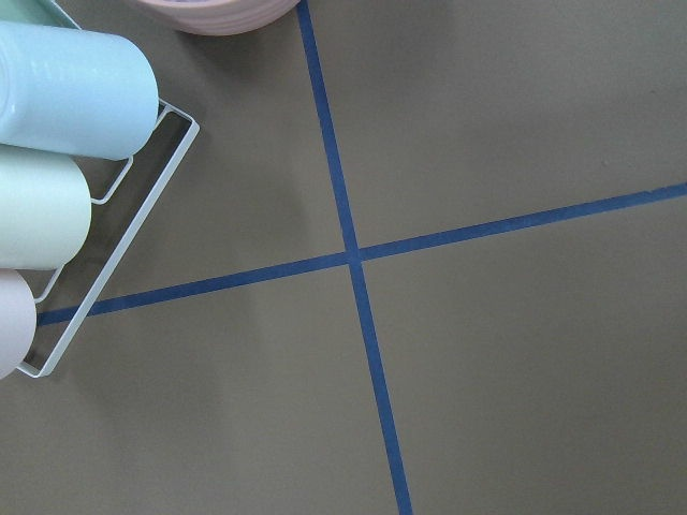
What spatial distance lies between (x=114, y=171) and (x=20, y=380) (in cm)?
17.6

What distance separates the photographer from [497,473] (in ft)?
1.21

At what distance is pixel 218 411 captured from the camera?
377mm

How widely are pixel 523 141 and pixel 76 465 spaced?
1.389 ft

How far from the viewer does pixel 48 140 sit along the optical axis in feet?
0.87

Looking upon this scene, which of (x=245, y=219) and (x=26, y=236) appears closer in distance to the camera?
(x=26, y=236)

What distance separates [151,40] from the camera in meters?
0.40

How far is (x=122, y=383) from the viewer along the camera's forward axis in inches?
14.97

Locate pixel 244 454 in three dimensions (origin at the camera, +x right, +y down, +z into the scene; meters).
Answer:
(-0.075, 0.146, 0.374)

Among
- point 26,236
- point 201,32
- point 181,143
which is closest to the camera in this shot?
point 26,236

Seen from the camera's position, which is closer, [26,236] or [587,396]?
[26,236]

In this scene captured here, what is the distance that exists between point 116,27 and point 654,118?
43.7 cm

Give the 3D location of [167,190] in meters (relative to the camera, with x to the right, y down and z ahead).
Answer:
(-0.138, -0.055, 0.393)

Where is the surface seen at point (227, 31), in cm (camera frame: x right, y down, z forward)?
(-8.3, -16.2, 35.4)

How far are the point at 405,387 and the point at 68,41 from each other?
30.8 centimetres

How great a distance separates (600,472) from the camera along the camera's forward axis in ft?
1.21

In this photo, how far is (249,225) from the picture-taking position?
0.39 metres

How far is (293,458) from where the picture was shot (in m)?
0.37

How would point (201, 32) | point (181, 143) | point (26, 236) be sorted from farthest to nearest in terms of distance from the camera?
point (181, 143) > point (201, 32) > point (26, 236)

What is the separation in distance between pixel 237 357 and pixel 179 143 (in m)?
0.17

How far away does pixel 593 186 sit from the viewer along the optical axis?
1.273 ft

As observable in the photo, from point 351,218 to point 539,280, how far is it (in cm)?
15.2
